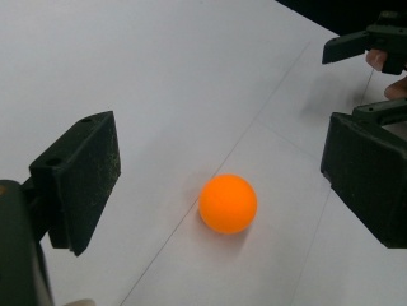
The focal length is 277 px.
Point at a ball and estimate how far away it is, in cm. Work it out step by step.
Location: (226, 204)
Edge pixels: (228, 173), (228, 233)
Span in the image = 233 - 173 = 60 px
Real span: about 3.9 cm
Distance = focal length * real span / span in the image = 277 * 3.9 / 60 = 18.0 cm
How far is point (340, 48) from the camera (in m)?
0.27
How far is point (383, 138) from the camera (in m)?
0.08
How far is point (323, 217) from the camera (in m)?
0.23
